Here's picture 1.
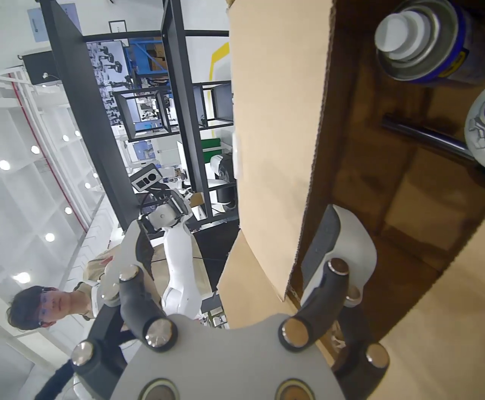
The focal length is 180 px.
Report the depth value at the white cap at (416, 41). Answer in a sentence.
It's about 7.5 cm away.

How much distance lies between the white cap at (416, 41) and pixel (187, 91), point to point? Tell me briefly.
Approximately 63.3 cm.

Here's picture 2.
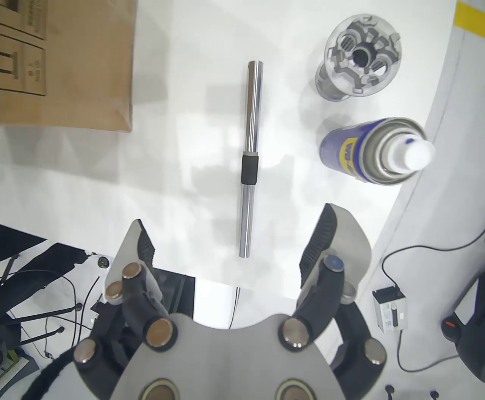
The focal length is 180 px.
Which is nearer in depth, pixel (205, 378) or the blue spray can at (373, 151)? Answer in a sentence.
That's pixel (205, 378).

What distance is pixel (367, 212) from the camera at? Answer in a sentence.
I'd say 22.2 cm.

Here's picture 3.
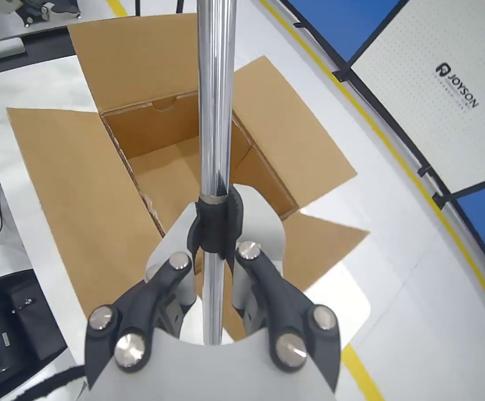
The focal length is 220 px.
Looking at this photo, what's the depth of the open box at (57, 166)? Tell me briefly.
Roughly 24.2 cm.

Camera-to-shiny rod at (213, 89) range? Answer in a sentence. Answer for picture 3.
I'd estimate 9.8 cm.

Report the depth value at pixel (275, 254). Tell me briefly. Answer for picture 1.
16.8 cm, roughly.

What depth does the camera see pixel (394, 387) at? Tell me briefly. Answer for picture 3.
Roughly 121.7 cm.

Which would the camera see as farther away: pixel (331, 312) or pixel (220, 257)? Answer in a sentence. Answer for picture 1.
Pixel (220, 257), it's more distant.

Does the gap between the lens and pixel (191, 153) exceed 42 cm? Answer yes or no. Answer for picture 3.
Yes

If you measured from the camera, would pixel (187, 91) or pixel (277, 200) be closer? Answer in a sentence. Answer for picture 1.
Pixel (277, 200) is in front.

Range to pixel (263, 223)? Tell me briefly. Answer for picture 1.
17.5 cm, roughly.

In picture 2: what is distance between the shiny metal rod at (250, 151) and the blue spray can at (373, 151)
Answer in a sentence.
It's about 12.5 cm.

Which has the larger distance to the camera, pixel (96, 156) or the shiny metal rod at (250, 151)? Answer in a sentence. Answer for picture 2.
That's pixel (96, 156).

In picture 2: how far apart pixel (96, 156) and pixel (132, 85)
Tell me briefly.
roughly 11.4 cm

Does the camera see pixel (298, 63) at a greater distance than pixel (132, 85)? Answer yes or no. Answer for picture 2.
No

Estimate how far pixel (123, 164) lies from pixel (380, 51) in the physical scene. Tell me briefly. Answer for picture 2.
Roughly 30.4 cm.

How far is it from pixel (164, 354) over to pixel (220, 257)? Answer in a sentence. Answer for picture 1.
The distance is about 86.5 cm.

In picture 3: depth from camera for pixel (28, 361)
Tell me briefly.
Looks like 52.5 cm.

